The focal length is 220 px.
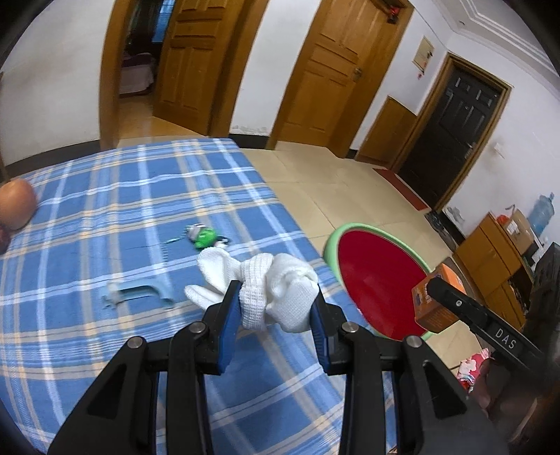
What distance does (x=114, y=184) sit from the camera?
240 mm

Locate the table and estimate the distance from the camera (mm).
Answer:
(105,196), 220 mm

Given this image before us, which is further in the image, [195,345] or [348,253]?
[348,253]

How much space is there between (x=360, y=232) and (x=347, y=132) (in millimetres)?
2056

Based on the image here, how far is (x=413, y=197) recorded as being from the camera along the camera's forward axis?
2218 mm

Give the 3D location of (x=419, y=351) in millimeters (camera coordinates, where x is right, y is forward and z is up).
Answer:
(49, 54, -42)

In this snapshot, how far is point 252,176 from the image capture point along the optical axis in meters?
0.342

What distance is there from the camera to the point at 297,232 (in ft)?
0.932

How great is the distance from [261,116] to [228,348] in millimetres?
1711

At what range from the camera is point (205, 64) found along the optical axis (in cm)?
124.3

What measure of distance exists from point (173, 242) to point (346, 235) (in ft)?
0.898

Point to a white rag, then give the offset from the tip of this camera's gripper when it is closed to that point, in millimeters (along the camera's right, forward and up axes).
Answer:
[277, 284], offset (0, -26, 9)

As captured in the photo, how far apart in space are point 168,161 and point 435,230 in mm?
2384

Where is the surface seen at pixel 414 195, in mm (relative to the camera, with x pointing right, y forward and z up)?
(1710, 2284, 449)

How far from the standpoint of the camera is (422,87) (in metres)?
1.744

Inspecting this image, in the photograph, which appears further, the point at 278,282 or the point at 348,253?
the point at 348,253

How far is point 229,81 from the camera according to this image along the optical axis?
117.0 cm

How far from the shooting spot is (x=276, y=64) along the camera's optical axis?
1190 mm
